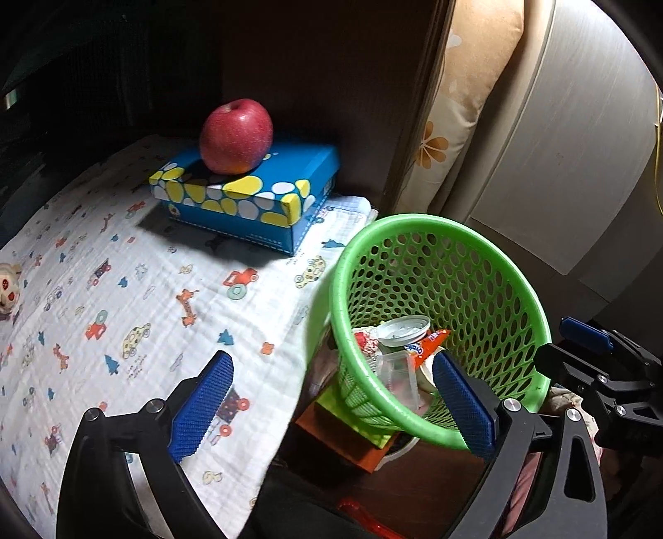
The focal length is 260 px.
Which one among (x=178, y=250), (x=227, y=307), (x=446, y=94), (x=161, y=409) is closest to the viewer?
(x=161, y=409)

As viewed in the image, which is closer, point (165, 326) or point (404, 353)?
point (165, 326)

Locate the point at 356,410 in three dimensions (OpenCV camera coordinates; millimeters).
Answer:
(37, 188, 340)

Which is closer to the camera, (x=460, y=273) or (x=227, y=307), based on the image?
(x=227, y=307)

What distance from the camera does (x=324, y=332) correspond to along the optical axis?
0.254 meters

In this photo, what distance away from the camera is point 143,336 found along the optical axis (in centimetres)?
22.4

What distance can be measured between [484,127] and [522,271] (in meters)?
0.420

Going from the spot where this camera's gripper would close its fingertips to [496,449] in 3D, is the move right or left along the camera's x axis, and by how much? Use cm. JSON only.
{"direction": "right", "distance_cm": 4.8}

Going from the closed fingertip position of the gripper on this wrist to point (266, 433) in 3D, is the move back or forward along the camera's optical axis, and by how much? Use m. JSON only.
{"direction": "forward", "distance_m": 0.056}

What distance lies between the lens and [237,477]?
15.7 cm

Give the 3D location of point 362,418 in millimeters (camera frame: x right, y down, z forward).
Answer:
(48, 203, 342)

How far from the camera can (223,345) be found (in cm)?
23.0

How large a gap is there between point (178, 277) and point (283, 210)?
0.518 feet

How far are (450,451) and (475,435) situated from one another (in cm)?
87.2

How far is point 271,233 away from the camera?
0.921 ft

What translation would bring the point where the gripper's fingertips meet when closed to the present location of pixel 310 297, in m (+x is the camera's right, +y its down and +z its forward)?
(-0.021, -0.018, 0.135)

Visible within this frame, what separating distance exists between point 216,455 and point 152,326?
156 millimetres

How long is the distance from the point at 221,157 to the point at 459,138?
0.550 m

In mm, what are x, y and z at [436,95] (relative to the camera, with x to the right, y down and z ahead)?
(244, -429, 434)

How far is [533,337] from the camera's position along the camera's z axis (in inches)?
9.31

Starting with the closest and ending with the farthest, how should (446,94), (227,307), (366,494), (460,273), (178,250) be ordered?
(227,307) < (178,250) < (460,273) < (446,94) < (366,494)

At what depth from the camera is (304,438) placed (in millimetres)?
450

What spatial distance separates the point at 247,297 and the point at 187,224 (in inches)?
6.74

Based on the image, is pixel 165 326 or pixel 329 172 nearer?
pixel 165 326

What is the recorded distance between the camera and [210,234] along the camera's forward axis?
0.319m

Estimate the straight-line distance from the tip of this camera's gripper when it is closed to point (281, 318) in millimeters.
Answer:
132

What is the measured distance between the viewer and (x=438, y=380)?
0.105 m
